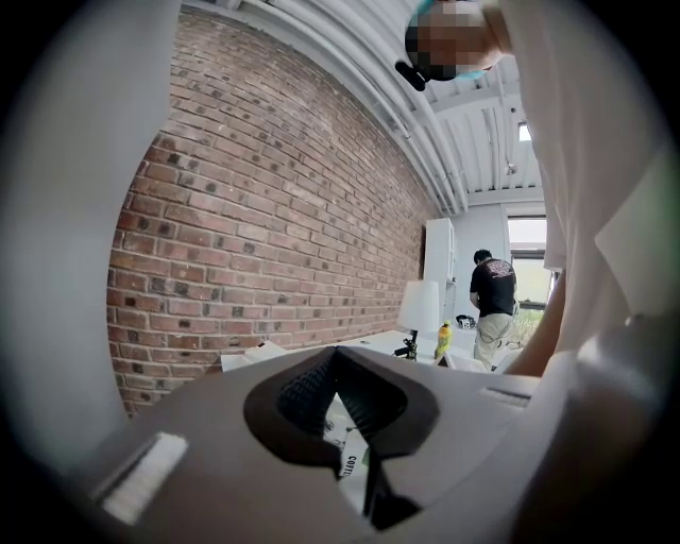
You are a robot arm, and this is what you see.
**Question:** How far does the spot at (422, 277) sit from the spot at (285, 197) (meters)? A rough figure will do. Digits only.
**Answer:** 1.84

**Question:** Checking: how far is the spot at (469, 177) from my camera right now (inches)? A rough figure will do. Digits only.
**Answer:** 83

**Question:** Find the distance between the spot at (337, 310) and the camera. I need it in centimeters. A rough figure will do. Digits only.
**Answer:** 88

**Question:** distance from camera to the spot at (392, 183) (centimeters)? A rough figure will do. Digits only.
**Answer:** 129

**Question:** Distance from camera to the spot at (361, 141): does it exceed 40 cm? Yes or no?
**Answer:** Yes.

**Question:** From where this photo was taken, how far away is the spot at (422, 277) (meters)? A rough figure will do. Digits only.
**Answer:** 1.89

